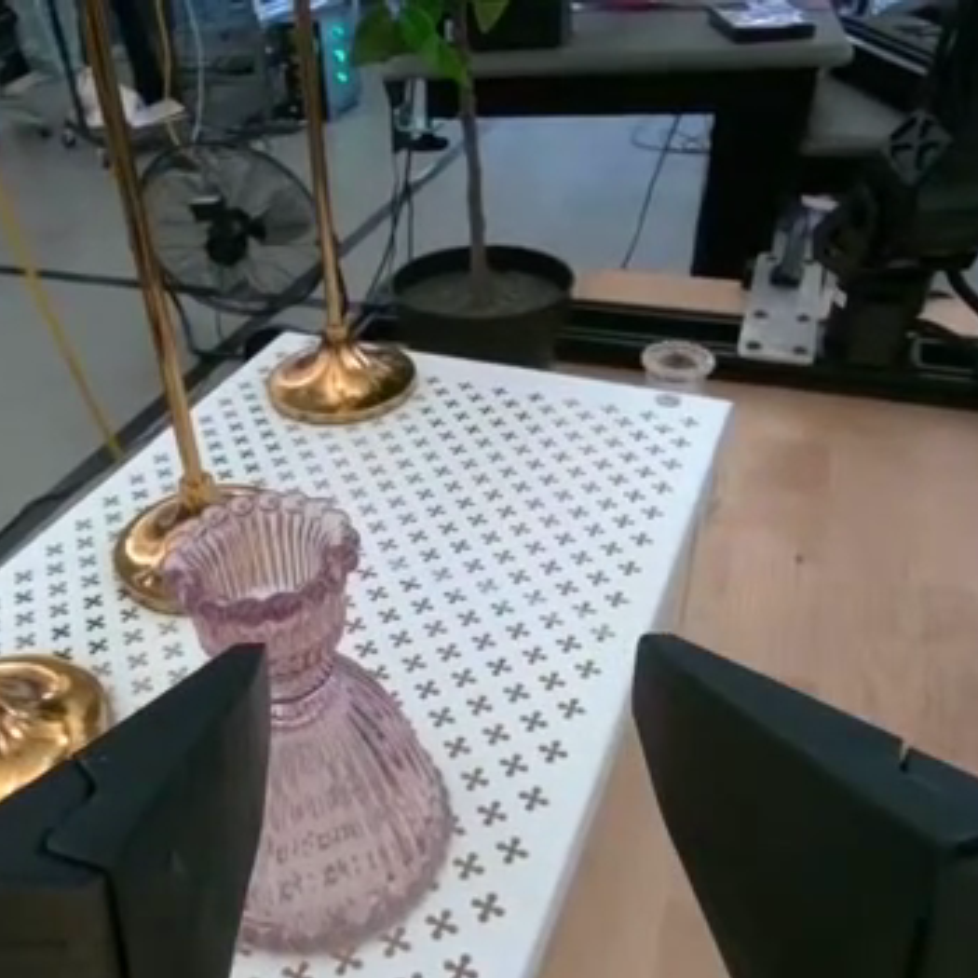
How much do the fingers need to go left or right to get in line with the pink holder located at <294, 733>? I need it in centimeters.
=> left: 2.5
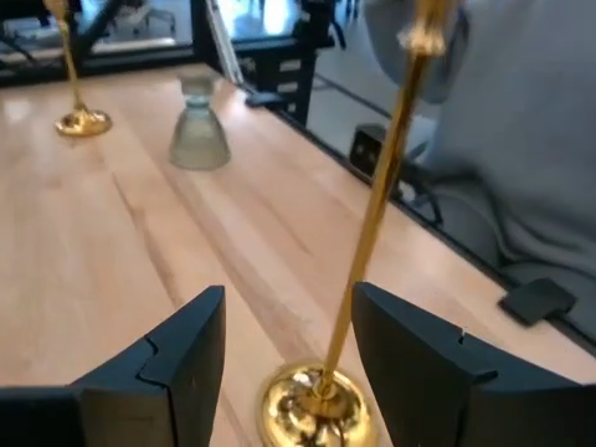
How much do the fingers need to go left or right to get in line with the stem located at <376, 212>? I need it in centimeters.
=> right: 3.0
